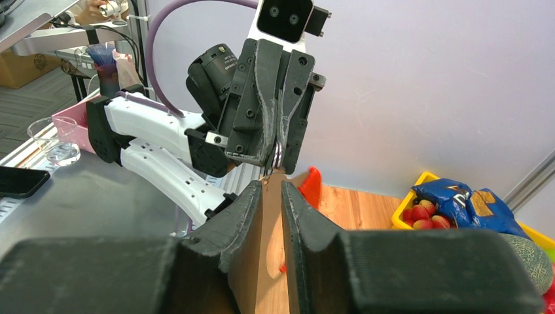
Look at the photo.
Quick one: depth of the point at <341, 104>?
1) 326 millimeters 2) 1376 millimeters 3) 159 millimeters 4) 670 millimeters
4
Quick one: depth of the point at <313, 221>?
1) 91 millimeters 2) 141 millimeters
1
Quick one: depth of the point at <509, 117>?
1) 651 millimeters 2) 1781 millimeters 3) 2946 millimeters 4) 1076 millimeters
1
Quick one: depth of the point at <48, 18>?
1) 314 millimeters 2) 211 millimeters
1
